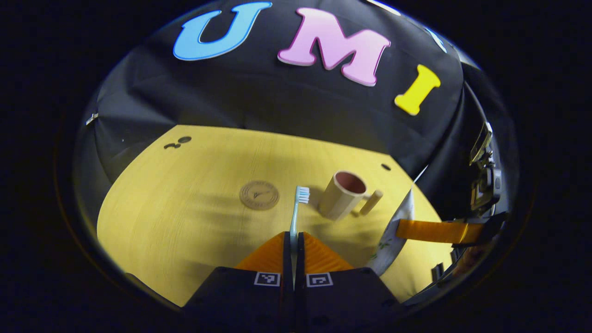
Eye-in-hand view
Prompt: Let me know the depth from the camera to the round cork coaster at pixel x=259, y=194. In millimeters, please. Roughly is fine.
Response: 338 millimetres

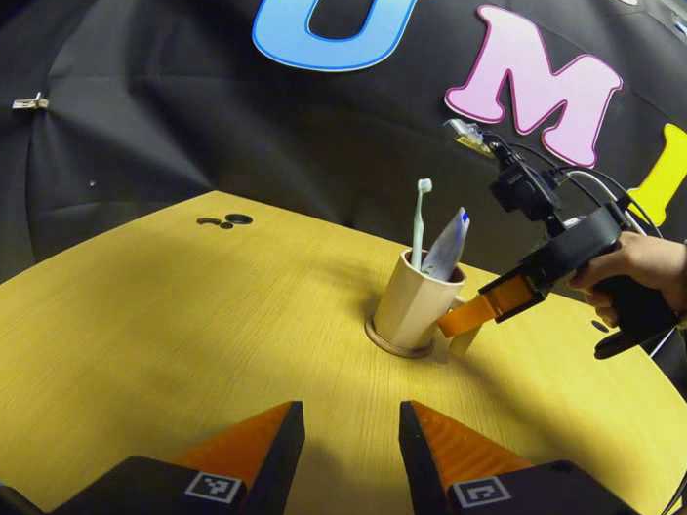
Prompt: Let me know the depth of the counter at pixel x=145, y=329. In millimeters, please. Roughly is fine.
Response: 254 millimetres

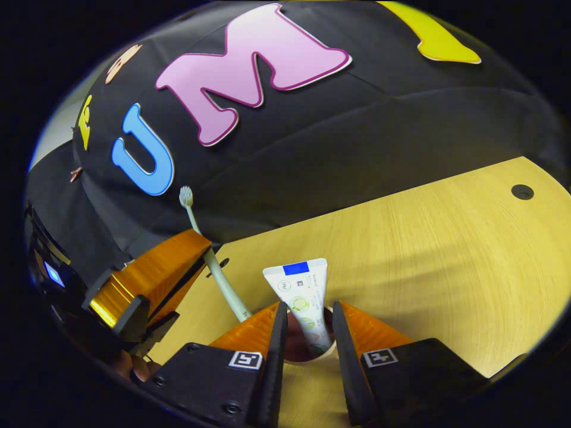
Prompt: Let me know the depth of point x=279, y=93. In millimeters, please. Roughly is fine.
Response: 301 millimetres

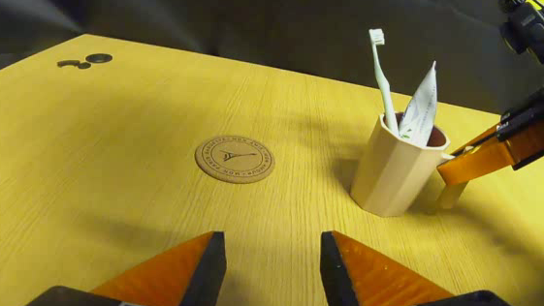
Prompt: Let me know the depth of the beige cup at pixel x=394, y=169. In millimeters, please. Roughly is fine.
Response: 278 millimetres

